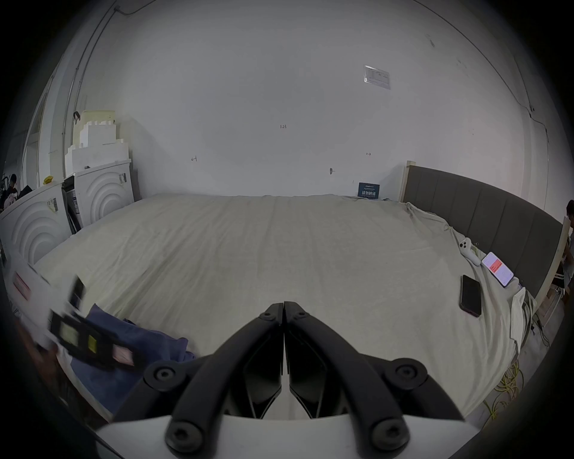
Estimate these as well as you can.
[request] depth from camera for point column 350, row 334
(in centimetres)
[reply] 23.7 cm
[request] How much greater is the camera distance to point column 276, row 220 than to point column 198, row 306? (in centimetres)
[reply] 39.3 cm
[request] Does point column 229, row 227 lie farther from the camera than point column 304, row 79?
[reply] nope
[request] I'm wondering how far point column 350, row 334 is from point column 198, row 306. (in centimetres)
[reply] 27.5 cm
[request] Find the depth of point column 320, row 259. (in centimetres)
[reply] 42.9 cm
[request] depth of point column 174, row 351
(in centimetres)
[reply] 15.6 cm
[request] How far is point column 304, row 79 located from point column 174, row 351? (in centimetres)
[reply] 137.3 cm
